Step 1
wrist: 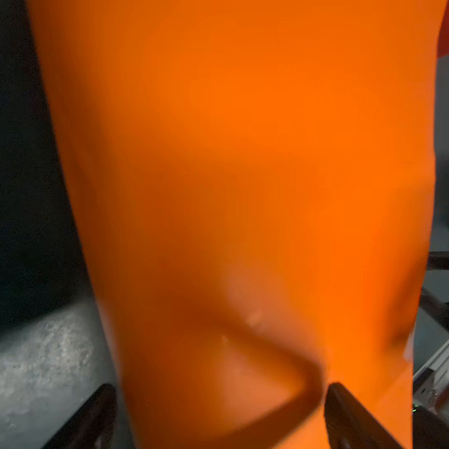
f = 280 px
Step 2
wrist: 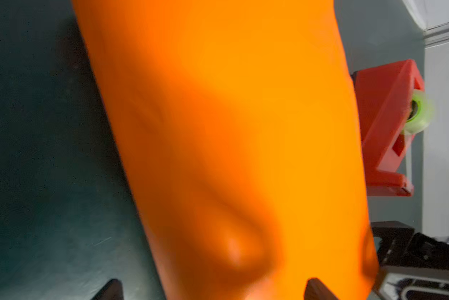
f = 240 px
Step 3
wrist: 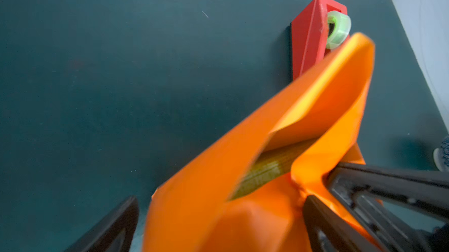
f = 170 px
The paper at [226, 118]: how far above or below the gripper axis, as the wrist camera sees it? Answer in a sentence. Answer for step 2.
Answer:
According to the wrist camera, the paper at [226, 118] sits relative to the claw's center line at 6 centimeters up.
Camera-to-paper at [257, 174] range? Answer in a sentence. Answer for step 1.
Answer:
Measured from the camera, the paper at [257, 174] is 7 centimeters away.
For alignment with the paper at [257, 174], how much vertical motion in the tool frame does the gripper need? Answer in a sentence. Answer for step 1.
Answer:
The end-effector-frame vertical offset from the gripper line to the paper at [257, 174] comes out to 7 centimeters up.
